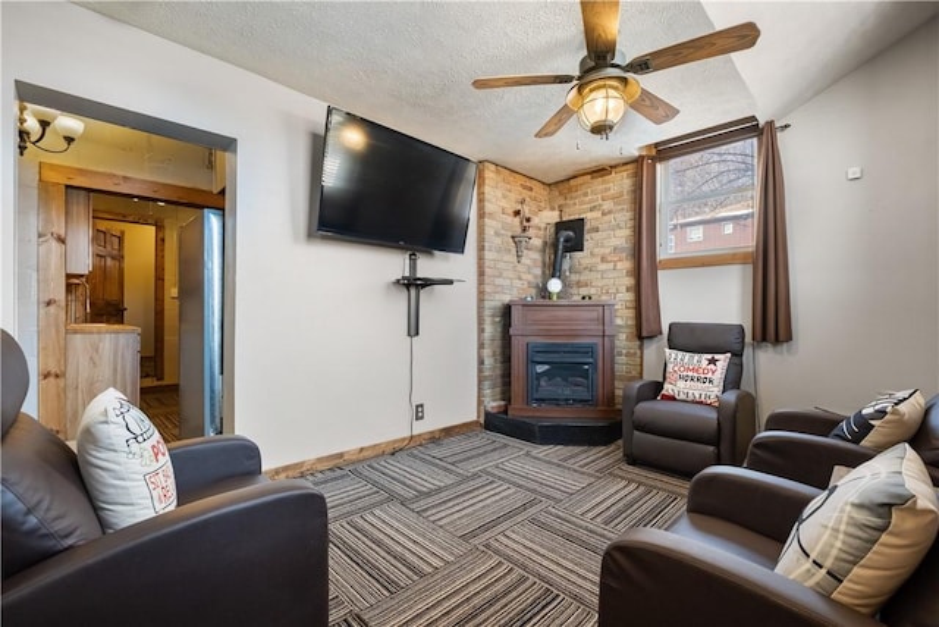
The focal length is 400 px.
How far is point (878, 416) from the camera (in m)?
1.452
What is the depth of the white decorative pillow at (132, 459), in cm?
102.7
